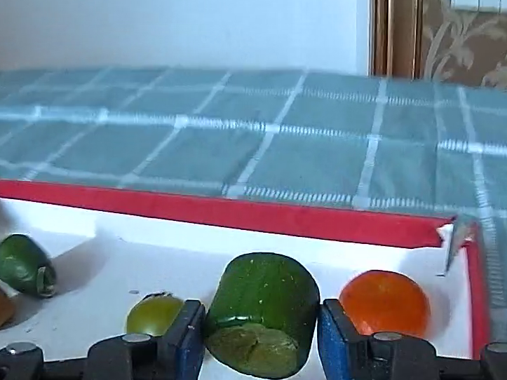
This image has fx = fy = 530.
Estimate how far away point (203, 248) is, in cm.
30.9
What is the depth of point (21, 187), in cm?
33.6
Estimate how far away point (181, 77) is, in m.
0.624
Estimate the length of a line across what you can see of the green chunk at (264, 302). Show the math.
True size ≈ 3.4 cm
Edges: (249, 374), (276, 253)
Size in pixels = sqrt((276 - 249)^2 + (374 - 253)^2) = 124 px
